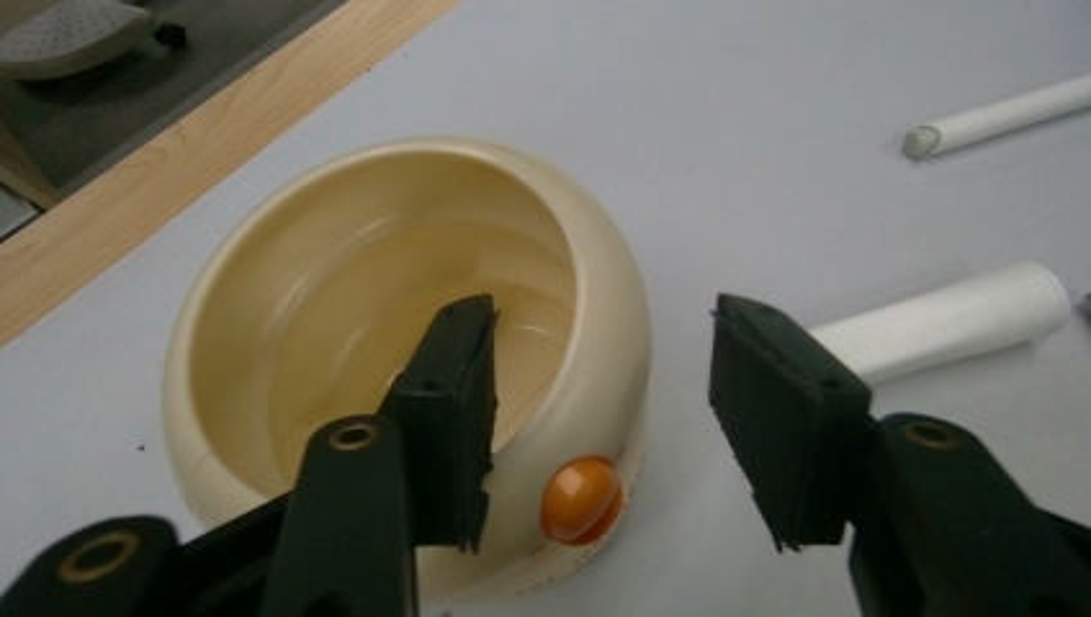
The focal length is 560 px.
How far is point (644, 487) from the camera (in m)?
0.181
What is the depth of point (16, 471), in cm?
21.7
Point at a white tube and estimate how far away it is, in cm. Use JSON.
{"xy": [1004, 307], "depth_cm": 16.8}
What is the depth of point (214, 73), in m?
1.359
